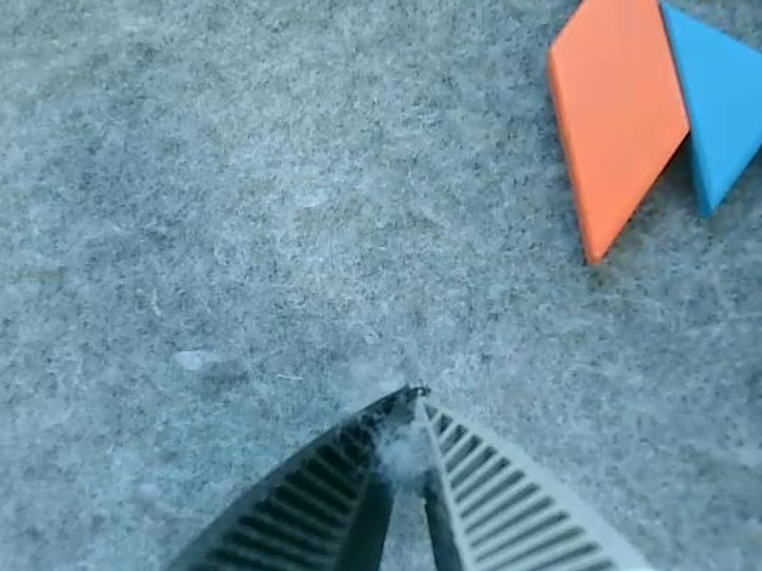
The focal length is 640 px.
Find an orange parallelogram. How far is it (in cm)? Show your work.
Location: (615, 89)
Edges: (558, 124), (681, 98)
Apparent size = sqrt((681 - 558)^2 + (124 - 98)^2) = 126 px
True size: about 2.5 cm
Depth = focal length * true size / apparent size = 640 * 2.5 / 126 = 12.7 cm
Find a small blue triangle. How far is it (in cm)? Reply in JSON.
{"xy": [738, 92], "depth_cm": 13.1}
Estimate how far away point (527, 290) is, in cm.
14.1
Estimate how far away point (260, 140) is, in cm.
15.8
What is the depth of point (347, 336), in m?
0.146
